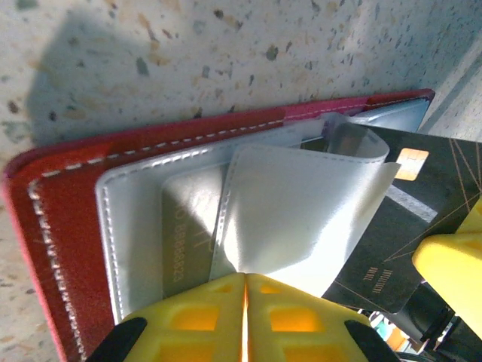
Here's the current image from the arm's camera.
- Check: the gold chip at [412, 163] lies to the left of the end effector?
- No
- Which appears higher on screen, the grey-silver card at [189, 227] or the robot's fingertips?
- The grey-silver card at [189, 227]
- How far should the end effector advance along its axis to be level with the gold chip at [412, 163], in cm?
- About 2.0cm
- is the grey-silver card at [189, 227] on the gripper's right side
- No
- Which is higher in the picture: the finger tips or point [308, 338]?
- The finger tips
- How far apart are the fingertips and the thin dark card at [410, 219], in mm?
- About 65mm
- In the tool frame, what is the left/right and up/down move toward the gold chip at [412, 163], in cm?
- Right: 5.4cm, up: 3.5cm
